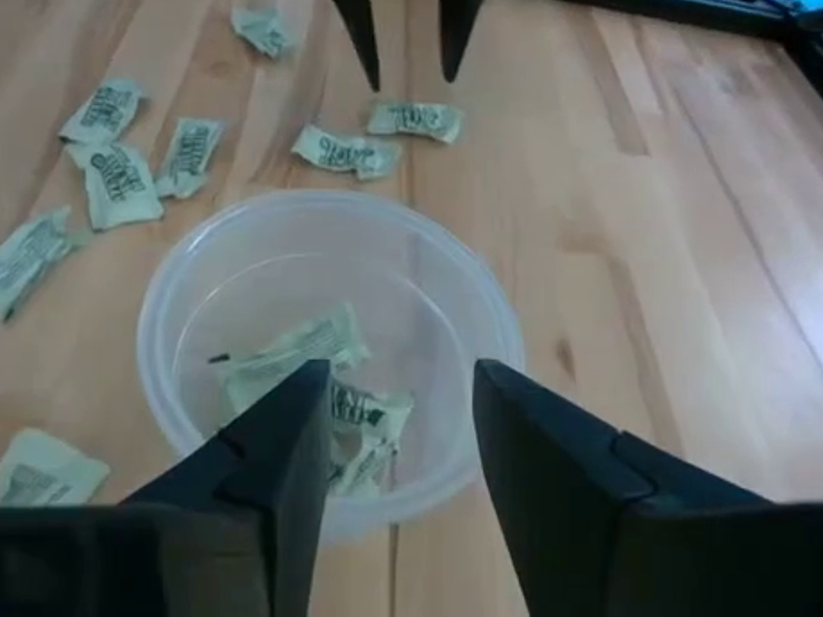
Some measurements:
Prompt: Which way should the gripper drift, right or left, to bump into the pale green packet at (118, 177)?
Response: Left

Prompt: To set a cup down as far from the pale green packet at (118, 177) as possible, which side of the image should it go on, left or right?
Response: Right

